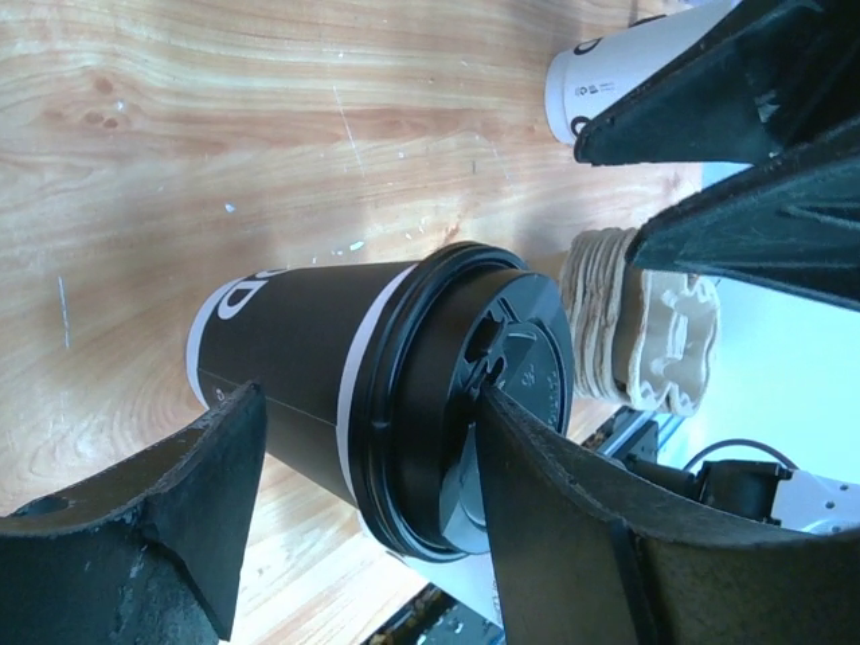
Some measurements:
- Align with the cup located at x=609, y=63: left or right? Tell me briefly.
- Right, no doubt.
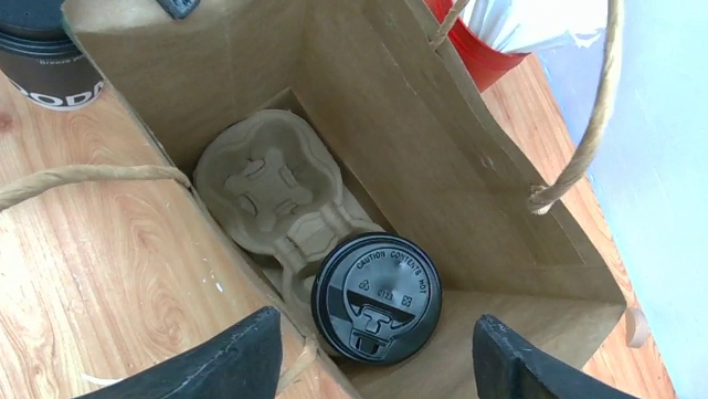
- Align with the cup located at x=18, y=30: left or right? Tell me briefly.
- Left, no doubt.
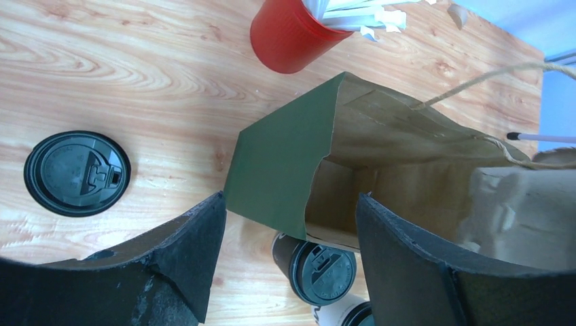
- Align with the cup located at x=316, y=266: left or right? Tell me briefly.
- Right, no doubt.
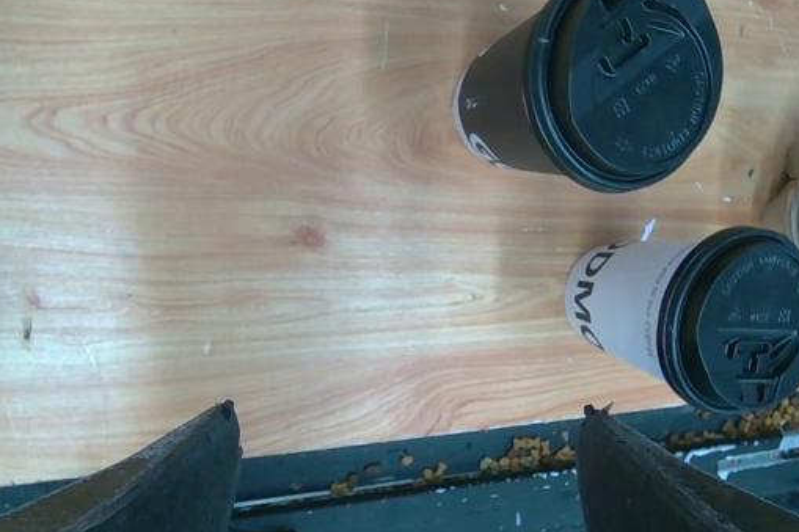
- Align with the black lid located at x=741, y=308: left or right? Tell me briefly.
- Right, no doubt.
